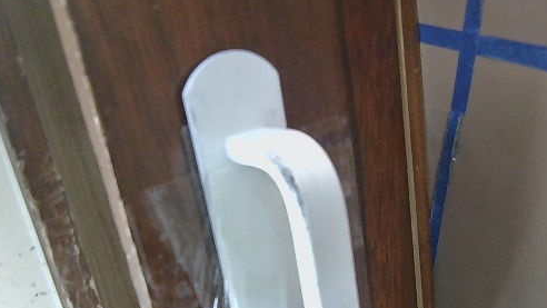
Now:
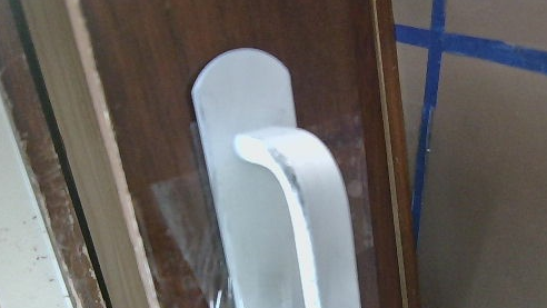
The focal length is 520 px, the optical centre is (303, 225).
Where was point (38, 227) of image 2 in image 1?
[36, 259]
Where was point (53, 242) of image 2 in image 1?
[55, 277]
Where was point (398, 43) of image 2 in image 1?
[423, 45]
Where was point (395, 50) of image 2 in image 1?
[418, 52]
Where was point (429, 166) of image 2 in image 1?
[453, 175]
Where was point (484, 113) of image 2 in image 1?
[522, 123]
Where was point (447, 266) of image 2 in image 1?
[469, 280]
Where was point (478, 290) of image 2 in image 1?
[504, 306]
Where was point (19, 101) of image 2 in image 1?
[15, 114]
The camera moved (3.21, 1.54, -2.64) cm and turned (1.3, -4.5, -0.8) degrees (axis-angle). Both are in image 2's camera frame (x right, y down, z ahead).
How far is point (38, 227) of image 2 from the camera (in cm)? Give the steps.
In image 1: (36, 259)
Lens distortion: small
Without the rotation = (36, 259) rotated by (-1.3, 4.5, 0.8) degrees = (85, 266)
Shift in x = 85 - 38 = 47 px
Pixels from centre = 85 - 303 = -218 px
Depth = (focal length * move right - pixels from centre * move ahead) / shift = (520 * 3.21 - (-218) * (-2.64)) / 47 = (1669.2 - 575.52) / 47 = 1093.68 / 47 = 23.3 cm
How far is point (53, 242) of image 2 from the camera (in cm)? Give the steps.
In image 1: (55, 277)
Lens distortion: small
Without the rotation = (55, 277) rotated by (-1.3, 4.5, 0.8) degrees = (102, 284)
Shift in x = 102 - 53 = 49 px
Pixels from centre = 102 - 303 = -201 px
Depth = (focal length * move right - pixels from centre * move ahead) / shift = (520 * 3.21 - (-201) * (-2.64)) / 49 = (1669.2 - 530.64) / 49 = 1138.56 / 49 = 23.2 cm
